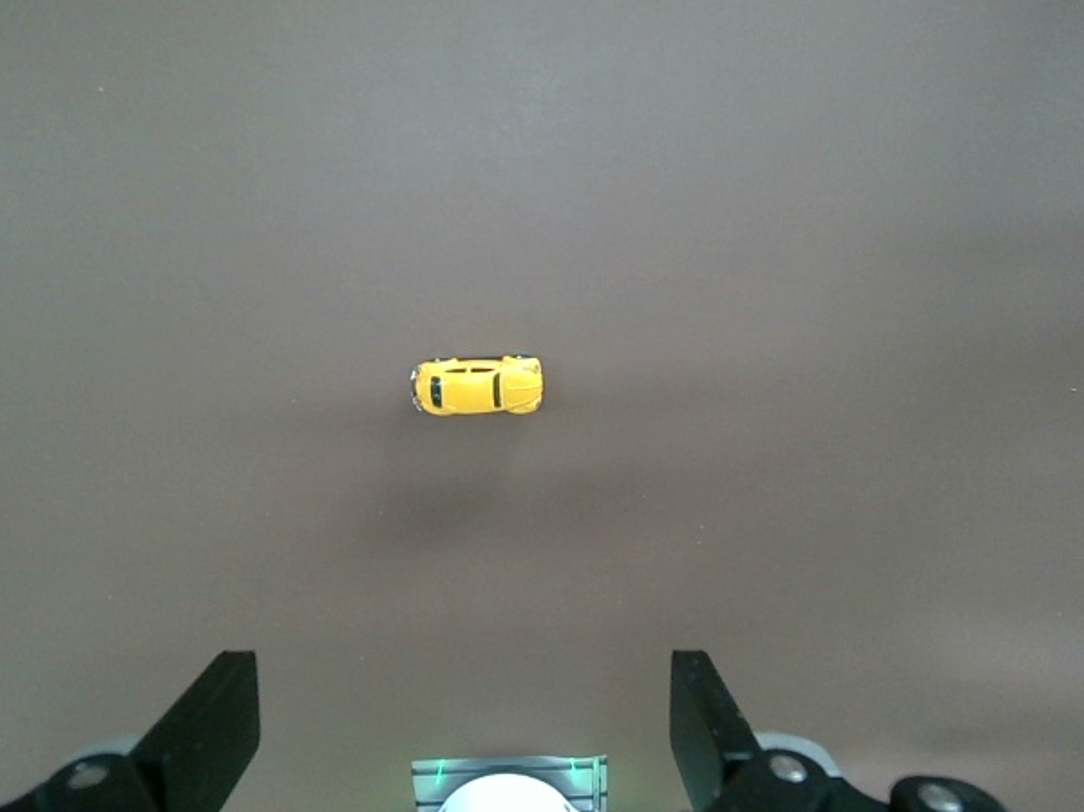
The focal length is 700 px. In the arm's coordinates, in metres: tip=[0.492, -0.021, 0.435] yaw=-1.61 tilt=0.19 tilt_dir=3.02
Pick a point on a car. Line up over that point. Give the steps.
Car: pixel (475, 384)
Spot straight below the gripper: (505, 327)
Offset right in the picture ≈ -0.024 m
Offset up in the picture ≈ -0.040 m
Picture right, in the arm's axes = (cos(yaw), sin(yaw)) = (cos(-1.61), sin(-1.61)) = (-0.039, -0.999)
Picture up, in the arm's axes = (-sin(yaw), cos(yaw)) = (0.999, -0.039)
Move = offset right * picture right + offset up * picture up = -0.024 * (-0.039, -0.999) + (-0.040) * (0.999, -0.039) = (-0.039, 0.026) m
Goal = tip + move = (0.492, -0.021) + (-0.039, 0.026) = (0.453, 0.005) m
Length of the move = sqrt((-0.039)^2 + 0.026^2) = 0.047 m
Lined up already (within 0.02 m)? 0.047 >= 0.02, so no
